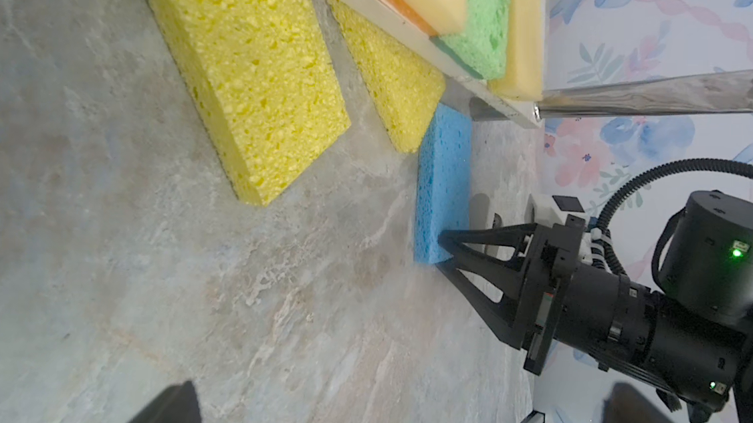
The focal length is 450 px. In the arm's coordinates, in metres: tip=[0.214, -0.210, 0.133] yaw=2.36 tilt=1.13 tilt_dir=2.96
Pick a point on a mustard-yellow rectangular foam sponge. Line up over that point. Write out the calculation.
Mustard-yellow rectangular foam sponge: pixel (229, 2)
Spot straight below the gripper: (94, 317)
Offset right in the picture ≈ 0.037 m
Offset up in the picture ≈ 0.113 m
Picture right, in the arm's axes = (cos(yaw), sin(yaw)) = (cos(2.36), sin(2.36)) = (-0.710, 0.704)
Picture up, in the arm's axes = (-sin(yaw), cos(yaw)) = (-0.704, -0.710)
Move = offset right × picture right + offset up × picture up = 0.037 × (-0.710, 0.704) + 0.113 × (-0.704, -0.710) = (-0.106, -0.054) m
Target = tip + move = (0.214, -0.210) + (-0.106, -0.054) = (0.108, -0.264) m
Length of the move = √((-0.106)² + (-0.054)²) = 0.119 m
Lined up already (within 0.02 m)? 0.119 ≥ 0.02, so no
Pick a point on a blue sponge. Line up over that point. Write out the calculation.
Blue sponge: pixel (447, 142)
Spot straight below the gripper: (94, 317)
Offset right in the picture ≈ 0.259 m
Offset up in the picture ≈ 0.073 m
Picture right, in the arm's axes = (cos(yaw), sin(yaw)) = (cos(2.36), sin(2.36)) = (-0.710, 0.704)
Picture up, in the arm's axes = (-sin(yaw), cos(yaw)) = (-0.704, -0.710)
Move = offset right × picture right + offset up × picture up = 0.259 × (-0.710, 0.704) + 0.073 × (-0.704, -0.710) = (-0.235, 0.131) m
Target = tip + move = (0.214, -0.210) + (-0.235, 0.131) = (-0.021, -0.079) m
Length of the move = √((-0.235)² + 0.131²) = 0.269 m
Lined up already (within 0.02 m)? 0.269 ≥ 0.02, so no
